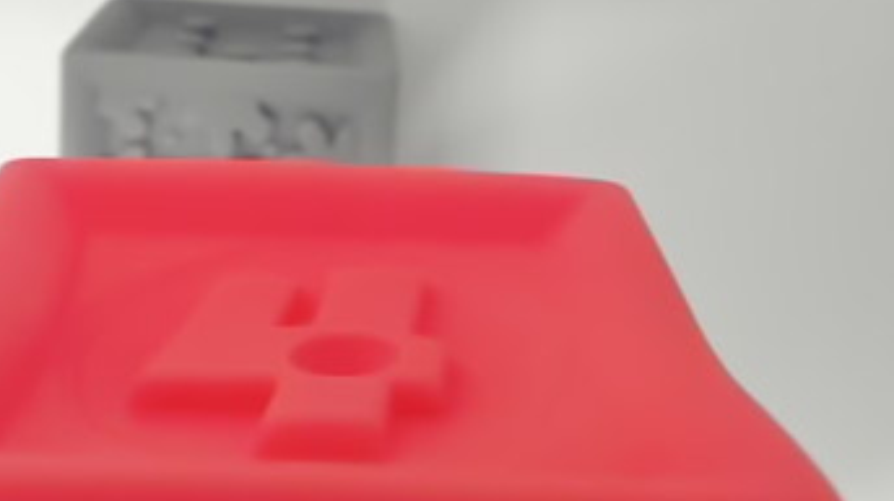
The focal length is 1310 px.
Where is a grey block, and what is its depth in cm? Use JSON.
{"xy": [211, 79], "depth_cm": 21.3}
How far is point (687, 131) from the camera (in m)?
0.266
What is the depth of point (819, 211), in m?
0.271
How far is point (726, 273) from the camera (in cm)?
27.5
